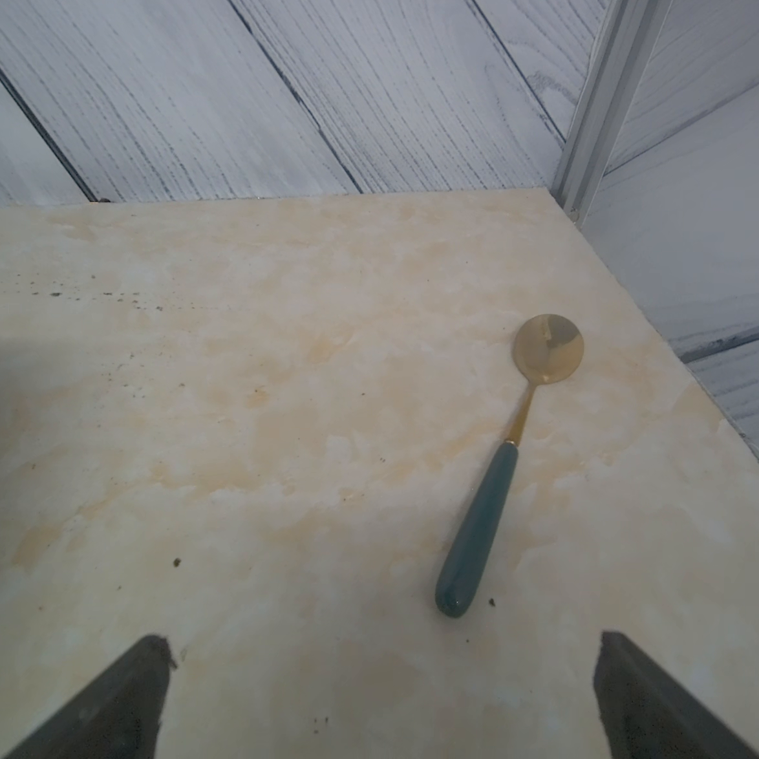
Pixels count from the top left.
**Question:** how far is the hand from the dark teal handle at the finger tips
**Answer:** 3.8 inches

